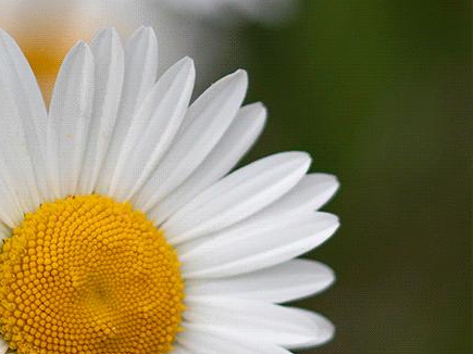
The real-world distance between the white petal at (102, 104) and the daisy at (98, 276) is approximately 1.6 cm.
